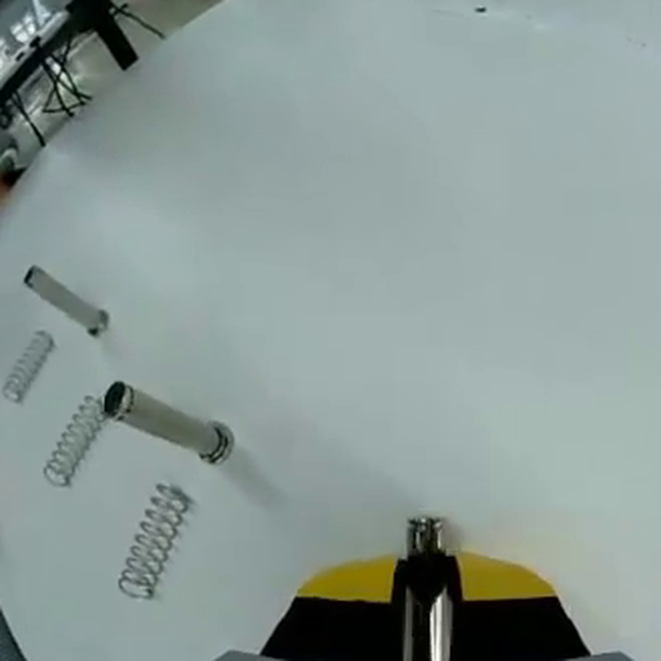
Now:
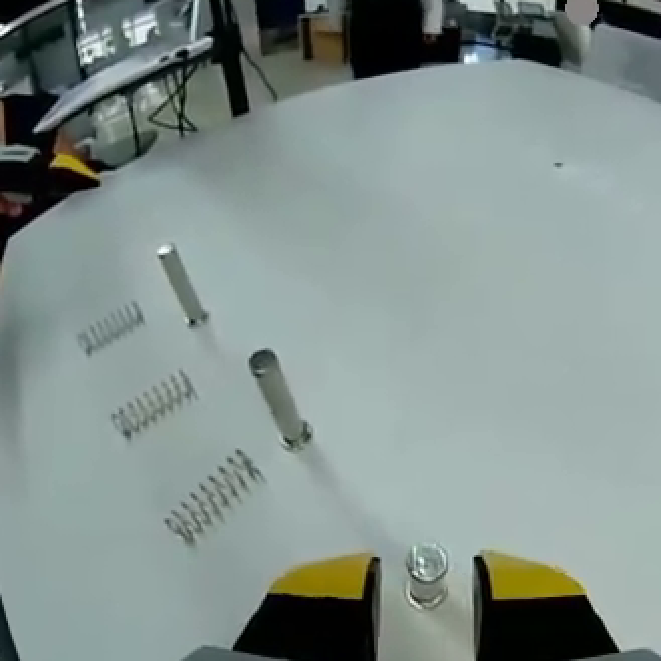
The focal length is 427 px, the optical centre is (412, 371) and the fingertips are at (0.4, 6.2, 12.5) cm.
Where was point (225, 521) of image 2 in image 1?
[173, 562]
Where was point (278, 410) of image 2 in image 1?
[179, 436]
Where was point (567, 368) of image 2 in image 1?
[538, 260]
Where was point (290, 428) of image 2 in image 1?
[203, 444]
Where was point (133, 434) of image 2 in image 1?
[72, 480]
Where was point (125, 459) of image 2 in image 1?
[73, 511]
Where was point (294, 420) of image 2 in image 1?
[204, 435]
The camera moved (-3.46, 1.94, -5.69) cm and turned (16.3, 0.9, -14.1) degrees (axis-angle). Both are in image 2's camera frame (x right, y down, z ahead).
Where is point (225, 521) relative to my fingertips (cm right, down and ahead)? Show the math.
Match in image 1: (173, 562)
Lens distortion: too large to triangulate
Estimated depth ≈ 17.2 cm
Right of the camera ≈ -8.5 cm
Down from the camera ≈ 6.8 cm
Offset = (right, down, depth) - fingertips = (-8.5, 6.8, 17.2) - (0.4, 6.2, 12.5) = (-8.9, 0.6, 4.7) cm
Would the fingertips close on that exact spot? no
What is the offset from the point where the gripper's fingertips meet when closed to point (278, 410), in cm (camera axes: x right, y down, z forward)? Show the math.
Match in image 1: (179, 436)
Lens distortion: too large to triangulate
Estimated depth ≈ 17.6 cm
Right of the camera ≈ -5.7 cm
Down from the camera ≈ 1.7 cm
Offset = (right, down, depth) - fingertips = (-5.7, 1.7, 17.6) - (0.4, 6.2, 12.5) = (-6.1, -4.5, 5.1) cm
Would the fingertips close on that exact spot? no
